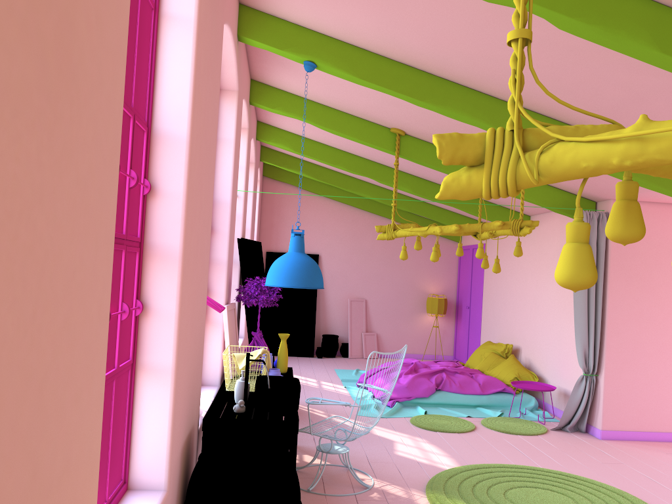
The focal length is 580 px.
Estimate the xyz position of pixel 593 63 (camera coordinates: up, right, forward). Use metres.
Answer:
(1.39, 1.83, 4.13)

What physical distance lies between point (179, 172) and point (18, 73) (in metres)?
1.92

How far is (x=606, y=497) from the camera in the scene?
499 cm

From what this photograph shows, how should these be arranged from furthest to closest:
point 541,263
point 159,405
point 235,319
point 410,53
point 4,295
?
point 541,263 > point 235,319 > point 410,53 > point 159,405 > point 4,295

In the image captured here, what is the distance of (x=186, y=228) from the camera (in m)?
2.97

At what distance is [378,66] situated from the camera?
16.9ft

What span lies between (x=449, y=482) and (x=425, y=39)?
3758mm

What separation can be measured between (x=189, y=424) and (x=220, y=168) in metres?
2.73

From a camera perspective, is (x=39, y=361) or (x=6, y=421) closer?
(x=6, y=421)

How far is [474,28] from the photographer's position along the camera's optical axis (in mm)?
4184

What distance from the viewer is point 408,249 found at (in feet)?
42.7

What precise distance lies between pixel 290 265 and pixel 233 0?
2.16 meters

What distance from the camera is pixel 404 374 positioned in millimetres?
8617

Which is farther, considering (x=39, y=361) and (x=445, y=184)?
(x=445, y=184)

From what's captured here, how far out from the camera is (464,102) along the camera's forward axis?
17.2 ft

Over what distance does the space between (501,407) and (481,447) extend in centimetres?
216

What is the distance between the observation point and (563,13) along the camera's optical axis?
3.20 m

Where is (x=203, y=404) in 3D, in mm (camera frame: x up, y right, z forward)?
(-1189, -1078, 4744)

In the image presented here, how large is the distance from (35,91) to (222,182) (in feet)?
14.6

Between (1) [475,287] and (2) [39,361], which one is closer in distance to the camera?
(2) [39,361]

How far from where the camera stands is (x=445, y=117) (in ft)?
20.3

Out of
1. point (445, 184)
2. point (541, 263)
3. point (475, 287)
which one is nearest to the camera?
point (445, 184)

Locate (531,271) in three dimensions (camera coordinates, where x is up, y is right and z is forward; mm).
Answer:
(-202, 3123, 9308)
